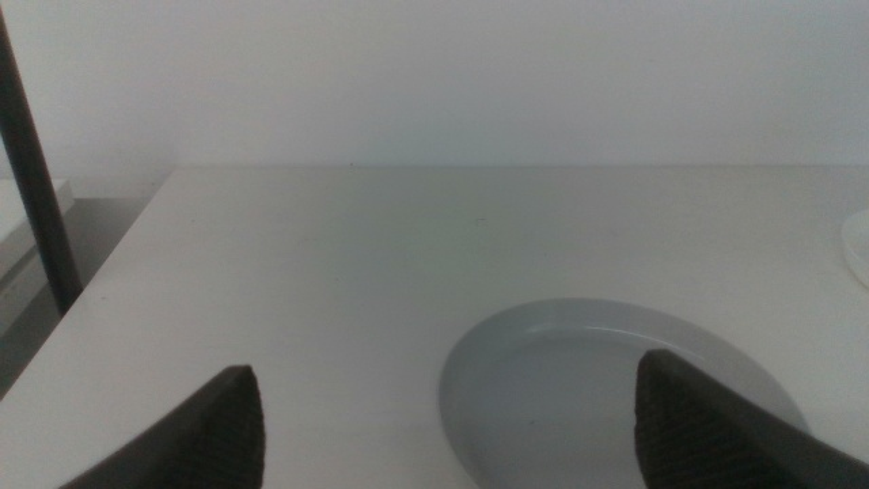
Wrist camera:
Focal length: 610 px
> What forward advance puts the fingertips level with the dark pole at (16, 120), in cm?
approx. 26.4 centimetres
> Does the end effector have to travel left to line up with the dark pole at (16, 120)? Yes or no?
yes
